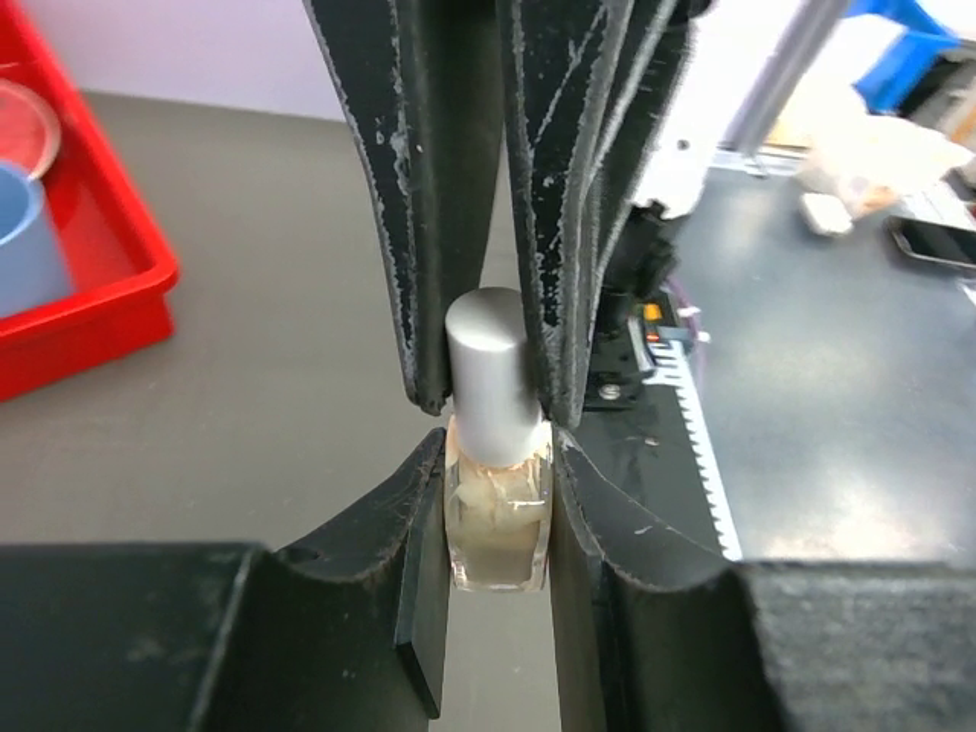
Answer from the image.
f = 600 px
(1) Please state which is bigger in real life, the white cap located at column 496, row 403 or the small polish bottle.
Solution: small polish bottle
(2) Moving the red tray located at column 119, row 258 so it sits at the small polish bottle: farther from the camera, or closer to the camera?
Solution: closer
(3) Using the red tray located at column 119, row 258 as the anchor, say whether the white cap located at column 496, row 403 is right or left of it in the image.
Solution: right
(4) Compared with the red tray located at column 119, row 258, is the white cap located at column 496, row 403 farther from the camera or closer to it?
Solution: closer
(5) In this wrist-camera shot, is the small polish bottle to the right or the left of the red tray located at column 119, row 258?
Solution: right
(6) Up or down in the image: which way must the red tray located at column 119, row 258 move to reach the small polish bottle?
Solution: down
